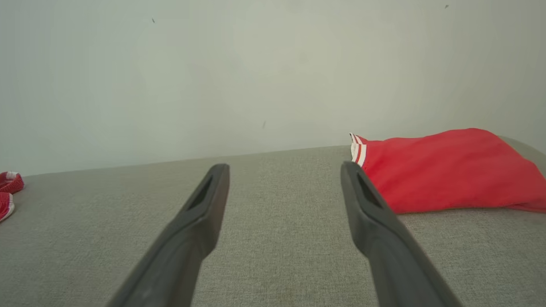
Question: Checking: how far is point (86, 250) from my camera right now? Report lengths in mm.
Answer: Roughly 311 mm

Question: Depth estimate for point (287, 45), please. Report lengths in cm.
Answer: Roughly 53.7 cm

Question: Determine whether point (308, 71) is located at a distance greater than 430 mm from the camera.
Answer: Yes

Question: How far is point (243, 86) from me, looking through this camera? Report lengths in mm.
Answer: Roughly 583 mm

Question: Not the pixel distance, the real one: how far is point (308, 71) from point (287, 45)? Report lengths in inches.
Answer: Roughly 2.6 in

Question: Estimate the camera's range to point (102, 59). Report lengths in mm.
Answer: Roughly 596 mm

